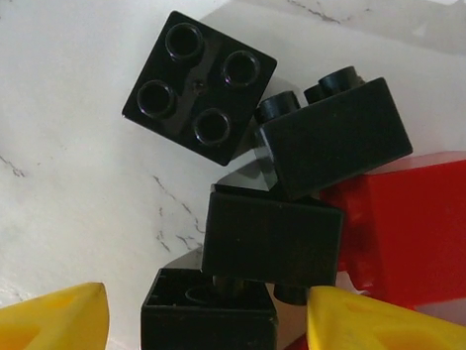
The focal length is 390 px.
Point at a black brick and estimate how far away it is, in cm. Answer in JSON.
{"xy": [208, 324], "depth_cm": 8.9}
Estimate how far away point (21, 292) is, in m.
0.122
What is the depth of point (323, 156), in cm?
8.9
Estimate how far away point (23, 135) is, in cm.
12.2
